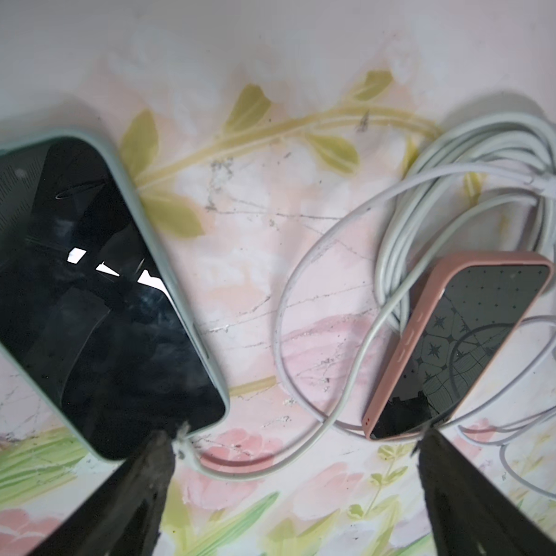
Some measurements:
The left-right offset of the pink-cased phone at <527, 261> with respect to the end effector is 12cm right.
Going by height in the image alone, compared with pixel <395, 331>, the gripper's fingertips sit lower.
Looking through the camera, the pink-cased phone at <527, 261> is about 16cm away.
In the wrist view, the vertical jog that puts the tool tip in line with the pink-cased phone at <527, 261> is 2cm up.
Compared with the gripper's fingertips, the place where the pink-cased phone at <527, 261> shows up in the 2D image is higher.
